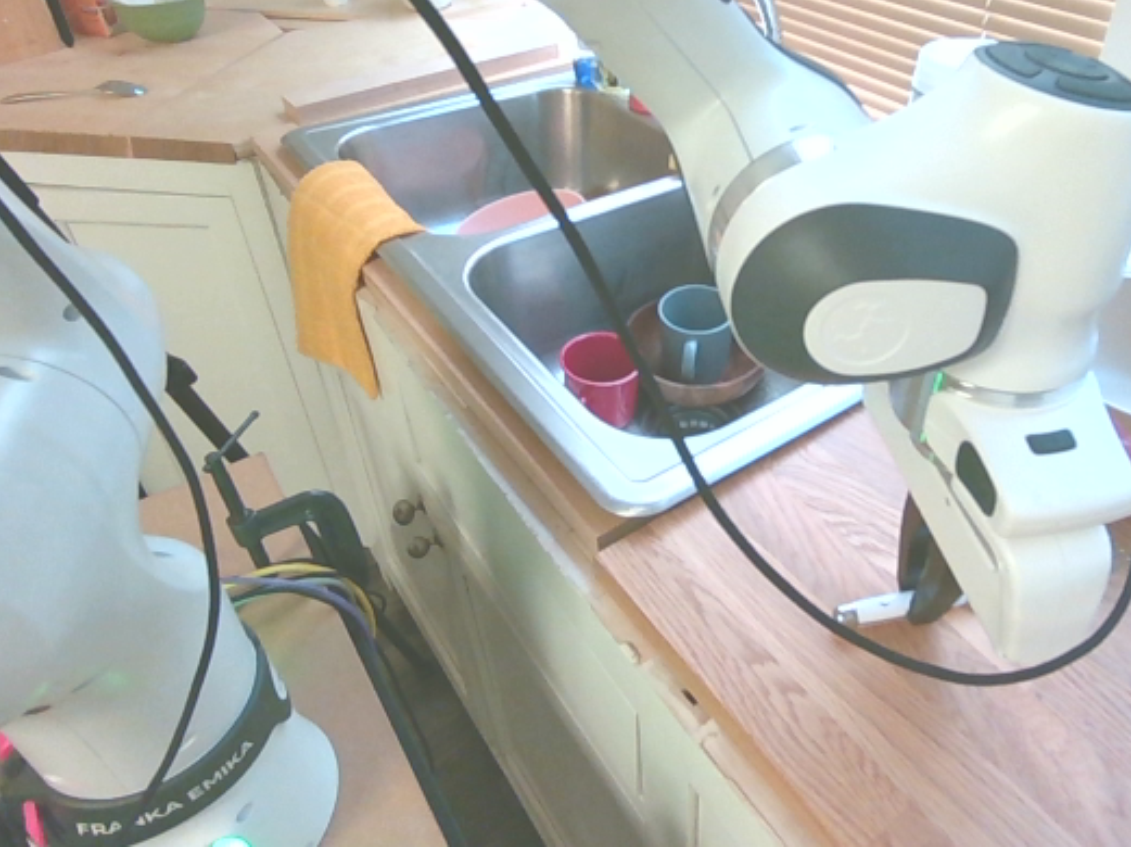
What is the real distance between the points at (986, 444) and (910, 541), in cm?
15.8
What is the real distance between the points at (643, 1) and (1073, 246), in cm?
19.6
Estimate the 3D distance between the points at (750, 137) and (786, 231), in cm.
6.9
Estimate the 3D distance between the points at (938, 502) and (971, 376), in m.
0.101
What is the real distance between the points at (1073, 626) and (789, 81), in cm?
27.2
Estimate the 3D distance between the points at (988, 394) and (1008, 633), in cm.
10.7
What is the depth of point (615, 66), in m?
0.376
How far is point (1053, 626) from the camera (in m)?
0.373
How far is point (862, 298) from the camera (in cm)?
31.0
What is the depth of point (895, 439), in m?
0.490
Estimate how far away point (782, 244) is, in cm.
30.9
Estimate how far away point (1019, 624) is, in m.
0.369
